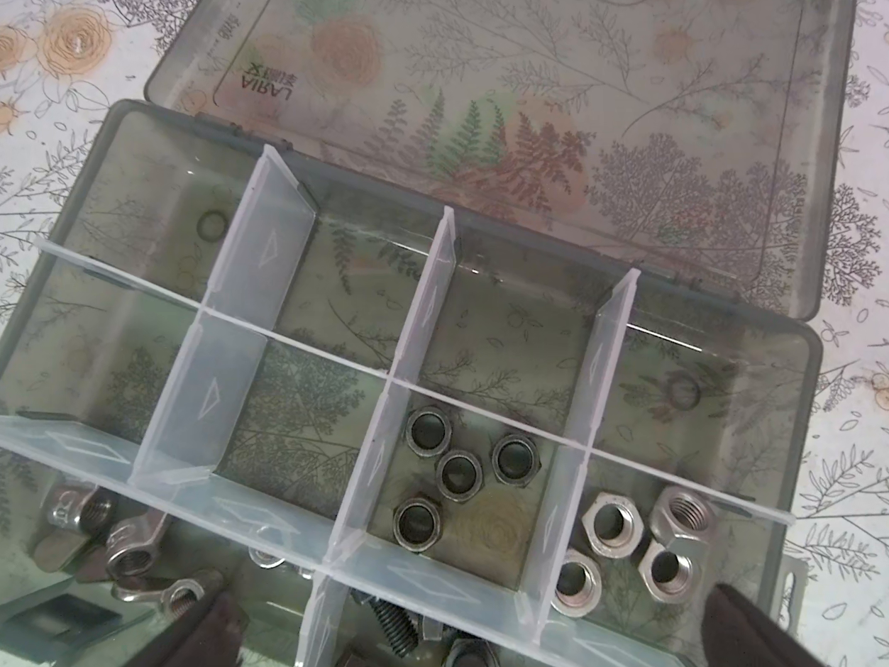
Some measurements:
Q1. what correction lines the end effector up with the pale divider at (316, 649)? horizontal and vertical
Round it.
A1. The alignment correction needed for the pale divider at (316, 649) in the end effector's frame is 6 centimeters left and 8 centimeters down.

